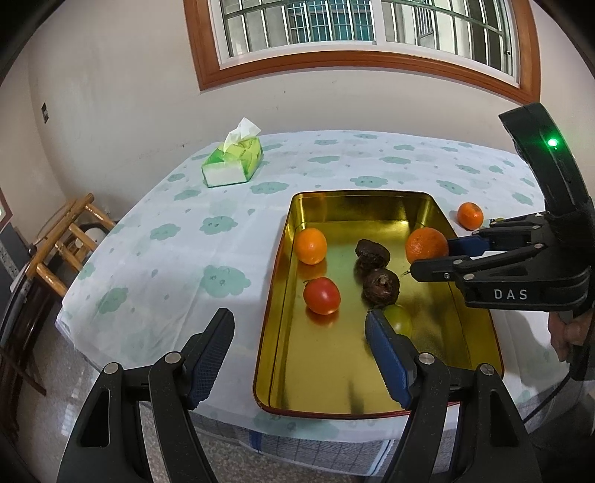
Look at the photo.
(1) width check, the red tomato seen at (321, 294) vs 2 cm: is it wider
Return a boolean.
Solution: true
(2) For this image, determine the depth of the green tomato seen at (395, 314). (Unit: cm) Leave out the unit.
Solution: 16.2
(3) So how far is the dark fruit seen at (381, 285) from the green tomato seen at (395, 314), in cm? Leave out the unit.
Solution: 3.5
